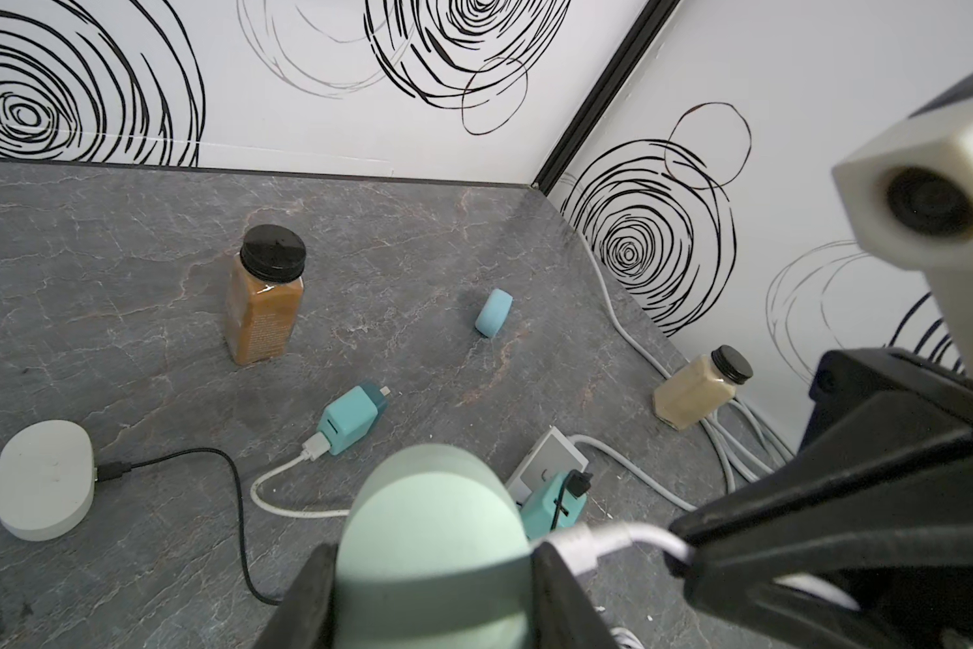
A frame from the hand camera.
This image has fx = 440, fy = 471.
How wide does the jar located at (263, 287) measure?
(A) 8.7 cm (B) 5.1 cm
B
What length does the jar located at (263, 287) have?
(A) 10.7 cm (B) 22.7 cm (C) 47.8 cm (D) 5.1 cm
A
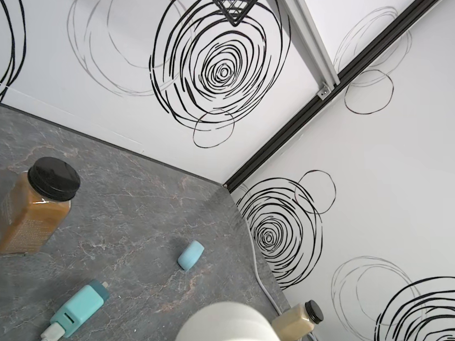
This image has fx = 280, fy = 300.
What length does the brown spice jar located at (36, 205) have?
(A) 11.0 cm (B) 7.5 cm (C) 16.1 cm (D) 5.2 cm
A
